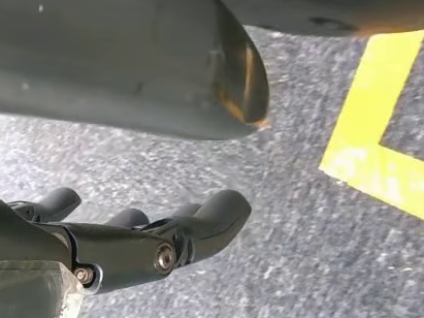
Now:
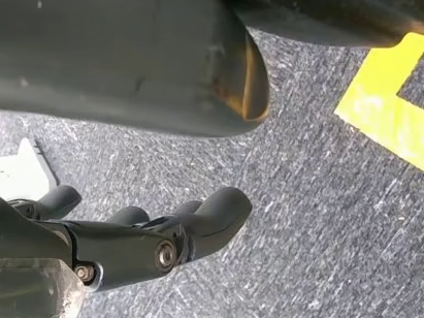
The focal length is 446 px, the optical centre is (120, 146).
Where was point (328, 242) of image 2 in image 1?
[336, 303]
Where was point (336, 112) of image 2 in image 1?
[321, 167]
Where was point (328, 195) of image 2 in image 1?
[328, 253]
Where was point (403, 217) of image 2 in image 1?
[409, 267]
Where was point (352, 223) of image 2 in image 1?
[358, 280]
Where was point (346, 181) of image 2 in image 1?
[343, 236]
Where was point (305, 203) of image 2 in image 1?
[306, 265]
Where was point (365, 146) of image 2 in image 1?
[356, 198]
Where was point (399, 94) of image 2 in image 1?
[381, 143]
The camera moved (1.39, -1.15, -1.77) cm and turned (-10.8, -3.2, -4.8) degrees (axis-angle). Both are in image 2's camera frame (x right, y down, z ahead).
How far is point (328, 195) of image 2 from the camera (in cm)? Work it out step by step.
In image 1: (328, 253)
Lens distortion: small
With the camera's turn undone = (328, 253) rotated by (10.8, 3.2, 4.8) degrees = (346, 187)
Shift in x = 346 - 328 = 18 px
Pixels from centre = 346 - 120 = 226 px
Depth = (focal length × move right - pixels from centre × move ahead) / shift = (446 × 1.39 - 226 × (-1.77)) / 18 = (619.94 - (-400.02)) / 18 = 1019.96 / 18 = 56.7 cm
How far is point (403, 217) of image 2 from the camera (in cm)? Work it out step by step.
In image 1: (409, 267)
Lens distortion: too large to triangulate
Depth ≈ 50.3 cm
